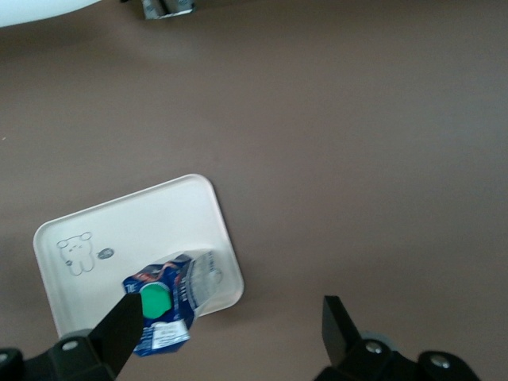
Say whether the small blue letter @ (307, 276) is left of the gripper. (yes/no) not in the image
